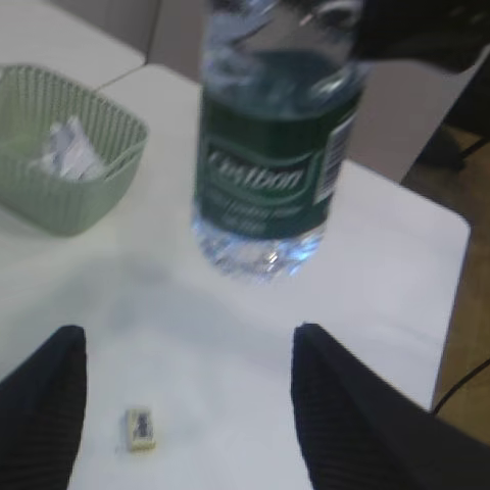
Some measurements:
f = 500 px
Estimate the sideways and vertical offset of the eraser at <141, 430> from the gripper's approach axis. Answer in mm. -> left: 37, down: 236
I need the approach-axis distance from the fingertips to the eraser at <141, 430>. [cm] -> 23.2
